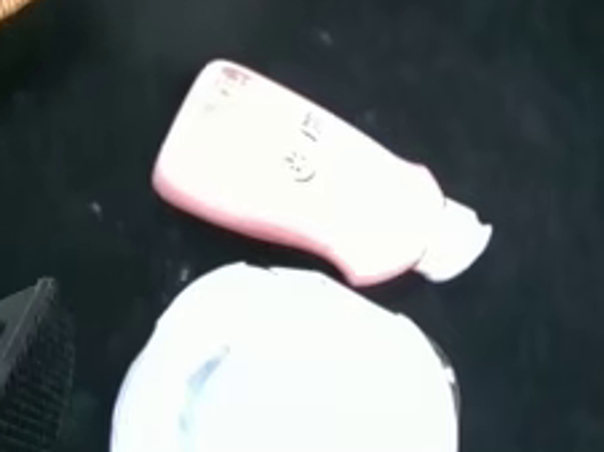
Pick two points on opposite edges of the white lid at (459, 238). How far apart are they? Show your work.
Actual span ≈ 2.7 cm
Edges: (442, 278), (472, 209)
Span in pixels = √((472 - 442)² + (278 - 209)²) = 75 px
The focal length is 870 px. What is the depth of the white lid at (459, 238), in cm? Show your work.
Distance from the camera = focal length × actual span / span in pixels = 870 × 2.7 / 75 = 31.3 cm
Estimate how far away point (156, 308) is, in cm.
28.0
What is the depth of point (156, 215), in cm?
29.2
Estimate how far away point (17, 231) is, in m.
0.276
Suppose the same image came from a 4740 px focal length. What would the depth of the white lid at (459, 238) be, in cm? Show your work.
Distance from the camera = focal length × actual span / span in pixels = 4740 × 2.7 / 75 = 170.6 cm
